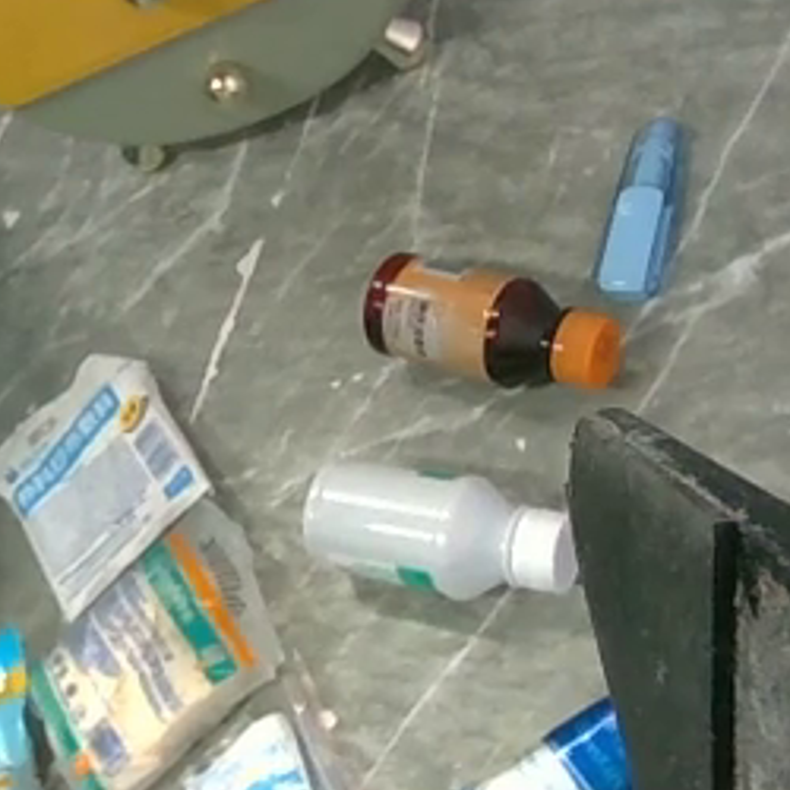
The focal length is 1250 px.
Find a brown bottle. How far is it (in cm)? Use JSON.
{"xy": [488, 327], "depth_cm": 48.2}
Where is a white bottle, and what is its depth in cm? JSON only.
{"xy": [425, 532], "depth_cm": 45.0}
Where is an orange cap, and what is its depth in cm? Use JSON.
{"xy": [586, 336], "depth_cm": 46.7}
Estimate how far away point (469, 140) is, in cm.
58.9
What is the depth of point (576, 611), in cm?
45.2
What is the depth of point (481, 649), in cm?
46.2
